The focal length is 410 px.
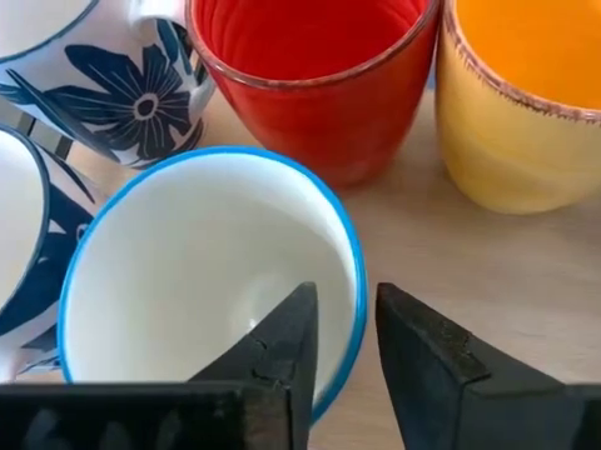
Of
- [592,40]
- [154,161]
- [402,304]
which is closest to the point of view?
[402,304]

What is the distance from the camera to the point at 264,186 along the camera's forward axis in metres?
0.122

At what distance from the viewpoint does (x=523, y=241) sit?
0.193 metres

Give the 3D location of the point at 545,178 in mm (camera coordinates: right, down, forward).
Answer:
(84, -16, 137)

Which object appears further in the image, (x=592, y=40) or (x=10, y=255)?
(x=592, y=40)

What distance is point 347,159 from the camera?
0.556 feet

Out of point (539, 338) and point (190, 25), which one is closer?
point (190, 25)

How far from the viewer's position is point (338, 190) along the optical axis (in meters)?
0.222

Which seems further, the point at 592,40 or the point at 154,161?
the point at 154,161

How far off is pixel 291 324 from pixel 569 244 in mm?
170

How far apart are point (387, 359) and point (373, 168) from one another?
11.8cm

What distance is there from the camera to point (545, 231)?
192mm

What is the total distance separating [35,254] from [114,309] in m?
0.028

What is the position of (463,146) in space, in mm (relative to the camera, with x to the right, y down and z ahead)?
(62, -30, 151)

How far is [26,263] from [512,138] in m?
0.150

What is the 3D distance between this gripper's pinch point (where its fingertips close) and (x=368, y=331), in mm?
93

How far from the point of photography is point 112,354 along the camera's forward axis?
11.5cm

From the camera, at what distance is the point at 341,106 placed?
0.132 metres

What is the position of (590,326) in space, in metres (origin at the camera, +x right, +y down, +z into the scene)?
(0.129, 0.045, 0.174)

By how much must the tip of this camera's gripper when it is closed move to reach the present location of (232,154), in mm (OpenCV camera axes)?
(-32, -40, 8)

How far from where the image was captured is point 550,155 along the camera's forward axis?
122 millimetres

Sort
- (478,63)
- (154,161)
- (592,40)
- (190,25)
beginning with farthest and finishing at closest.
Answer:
(154,161)
(592,40)
(190,25)
(478,63)

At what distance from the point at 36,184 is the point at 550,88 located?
20.8 centimetres

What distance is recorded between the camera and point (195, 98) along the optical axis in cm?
22.4

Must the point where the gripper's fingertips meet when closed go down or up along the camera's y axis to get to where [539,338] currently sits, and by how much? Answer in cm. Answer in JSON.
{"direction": "down", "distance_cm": 3.1}

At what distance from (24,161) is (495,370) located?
0.146 meters

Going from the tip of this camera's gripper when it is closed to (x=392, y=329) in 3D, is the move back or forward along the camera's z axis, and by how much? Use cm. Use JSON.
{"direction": "back", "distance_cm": 2.6}
